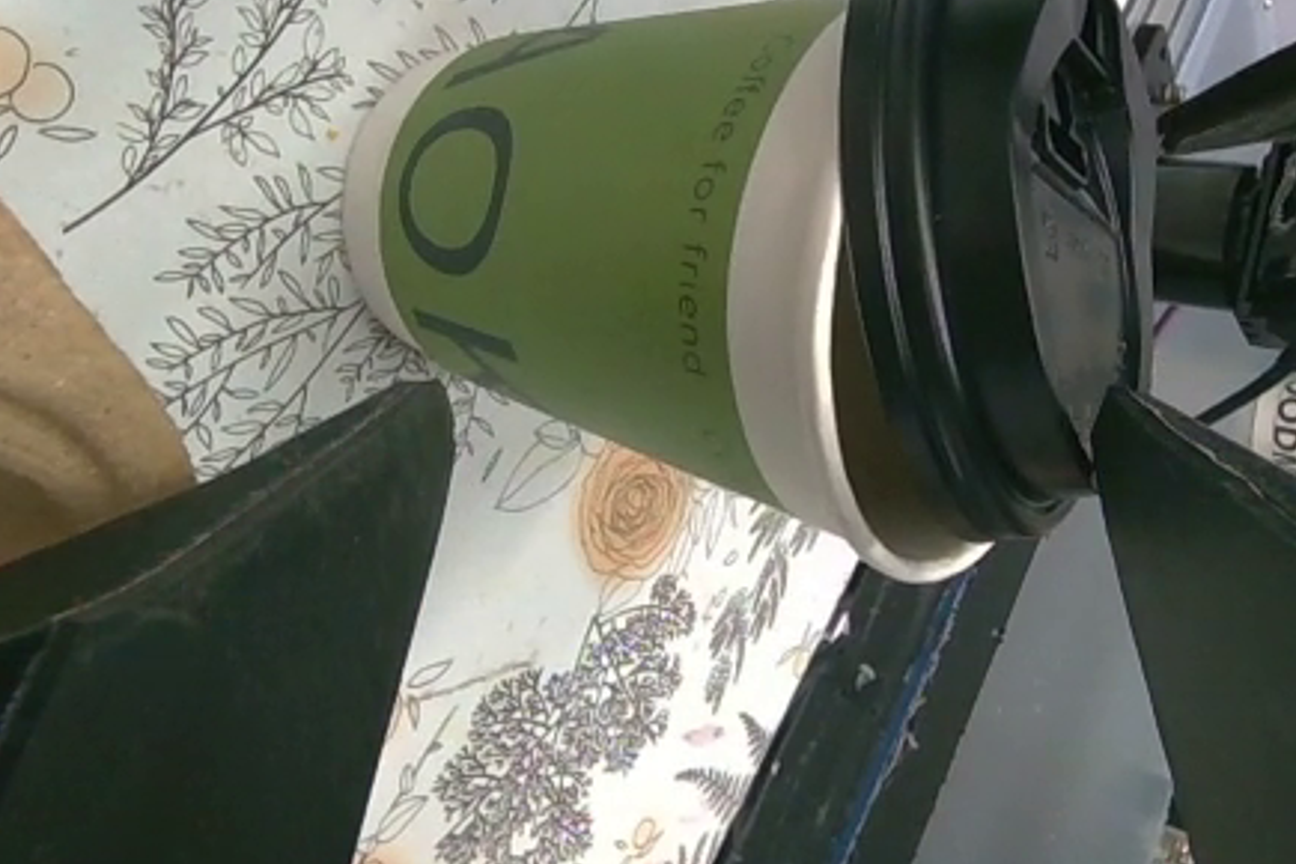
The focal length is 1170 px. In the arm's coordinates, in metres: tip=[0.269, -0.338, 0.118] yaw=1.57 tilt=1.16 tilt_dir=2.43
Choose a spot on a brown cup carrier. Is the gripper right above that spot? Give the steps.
Brown cup carrier: at (10, 427)
Where the gripper would land: (773, 414)
Gap right in the image ≈ -0.076 m
Gap up in the image ≈ 0.010 m
Image right, in the arm's axes = (cos(yaw), sin(yaw)) = (cos(1.57), sin(1.57)) = (0.001, 1.000)
Image up, in the arm's axes = (-sin(yaw), cos(yaw)) = (-1.000, 0.001)
Move = gap right × image right + gap up × image up = -0.076 × (0.001, 1.000) + 0.010 × (-1.000, 0.001) = (-0.010, -0.076) m
New position = tip + move = (0.269, -0.338) + (-0.010, -0.076) = (0.259, -0.414) m
Distance to move = √((-0.010)² + (-0.076)²) = 0.077 m
Lined up (within 0.02 m)? 0.077 ≥ 0.02, so no
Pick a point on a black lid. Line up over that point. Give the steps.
Black lid: at (996, 105)
Where the gripper would land: (773, 414)
Gap right in the image ≈ 0.004 m
Gap up in the image ≈ 0.038 m
Image right, in the arm's axes = (cos(yaw), sin(yaw)) = (cos(1.57), sin(1.57)) = (0.001, 1.000)
Image up, in the arm's axes = (-sin(yaw), cos(yaw)) = (-1.000, 0.001)
Move = gap right × image right + gap up × image up = 0.004 × (0.001, 1.000) + 0.038 × (-1.000, 0.001) = (-0.038, 0.004) m
New position = tip + move = (0.269, -0.338) + (-0.038, 0.004) = (0.231, -0.334) m
Distance to move = √((-0.038)² + 0.004²) = 0.038 m
Lined up to begin with (within 0.02 m)? 0.038 ≥ 0.02, so no
